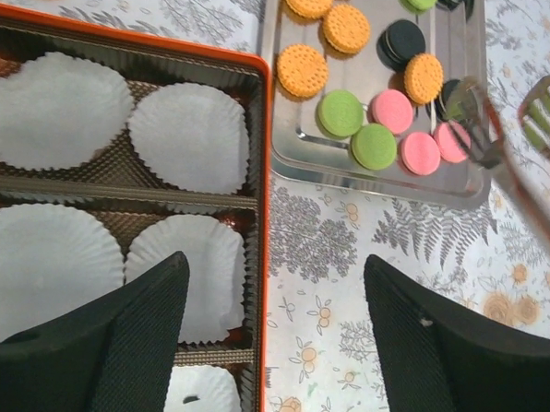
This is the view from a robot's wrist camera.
the move from the green cookie at <340, 110> to the pleated white paper liner at <52, 111> in camera left/right, up/down, forward/back? Use centimeters. 21.5 cm left / 2.2 cm down / 8.6 cm back
Moving the metal tray at <312, 158> horizontally to reach the pleated white paper liner at <52, 111>: right or left? left
